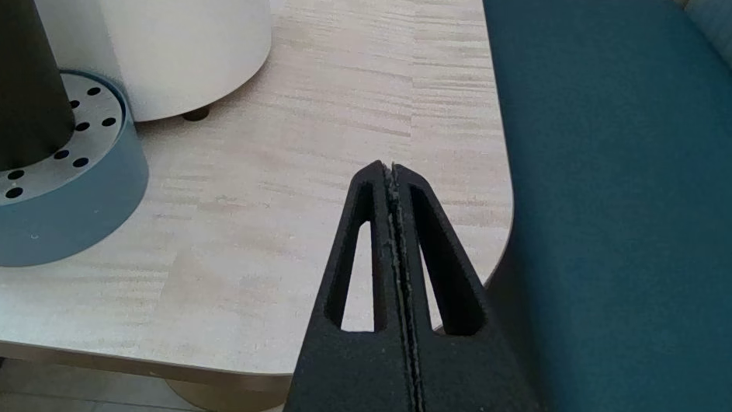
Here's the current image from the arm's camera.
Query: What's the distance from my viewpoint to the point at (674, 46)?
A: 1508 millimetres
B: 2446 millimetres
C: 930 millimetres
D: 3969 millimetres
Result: C
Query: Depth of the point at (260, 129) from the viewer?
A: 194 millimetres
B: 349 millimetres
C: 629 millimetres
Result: B
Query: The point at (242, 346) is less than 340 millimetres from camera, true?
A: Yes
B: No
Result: A
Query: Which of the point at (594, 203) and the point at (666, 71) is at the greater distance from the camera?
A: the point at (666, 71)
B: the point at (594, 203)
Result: A
